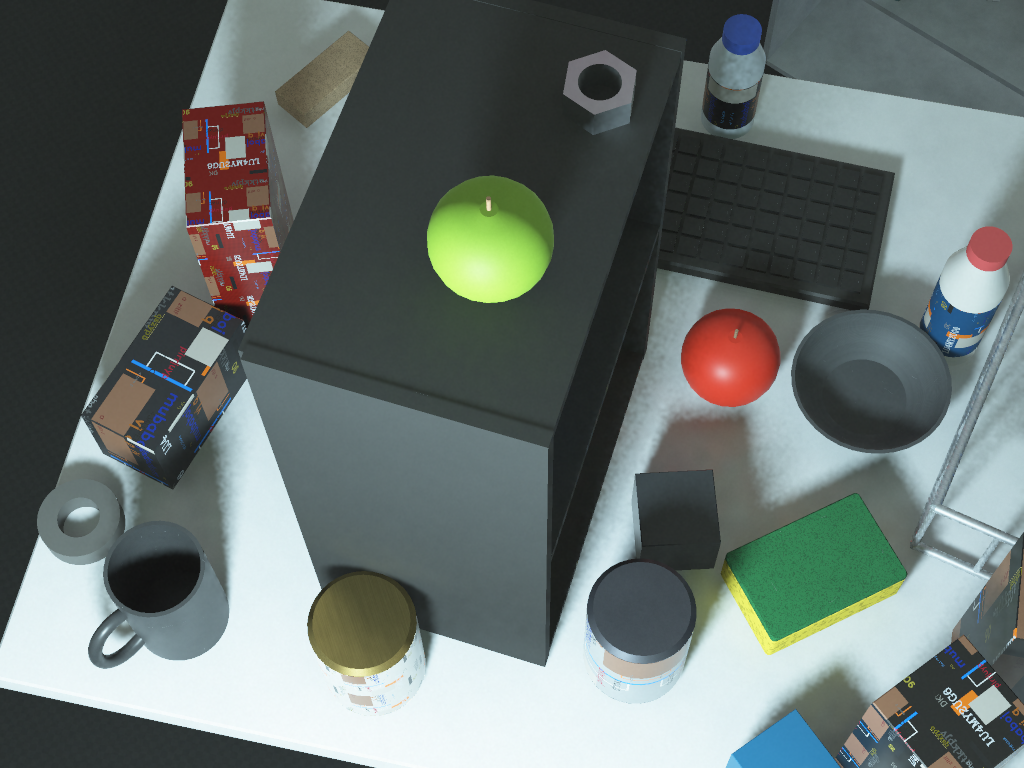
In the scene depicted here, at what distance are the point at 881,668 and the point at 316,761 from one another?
1.02 meters

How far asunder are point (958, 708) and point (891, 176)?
527 mm

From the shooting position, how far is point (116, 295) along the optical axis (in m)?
2.38

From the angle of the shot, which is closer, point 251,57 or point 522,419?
point 522,419

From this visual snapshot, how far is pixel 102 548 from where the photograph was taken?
127.7cm

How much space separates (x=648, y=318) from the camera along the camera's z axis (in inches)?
50.90

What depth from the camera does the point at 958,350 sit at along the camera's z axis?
132.7cm

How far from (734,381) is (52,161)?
1.49 metres

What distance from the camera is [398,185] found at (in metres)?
0.96

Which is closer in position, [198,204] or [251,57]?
[198,204]

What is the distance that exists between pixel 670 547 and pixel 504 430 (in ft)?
1.23

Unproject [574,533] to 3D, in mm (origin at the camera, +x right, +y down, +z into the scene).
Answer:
(47, 112, 1284)

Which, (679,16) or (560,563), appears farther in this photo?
(679,16)

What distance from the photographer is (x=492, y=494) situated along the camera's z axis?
972mm

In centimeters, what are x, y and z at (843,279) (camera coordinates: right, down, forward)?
(26.4, -8.3, 136.6)

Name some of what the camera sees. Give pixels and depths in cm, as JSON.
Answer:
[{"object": "can", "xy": [638, 630], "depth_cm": 114.7}, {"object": "mug", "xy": [159, 584], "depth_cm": 127.7}]

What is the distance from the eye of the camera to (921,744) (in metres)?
1.02

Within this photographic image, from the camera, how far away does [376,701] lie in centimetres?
119.8
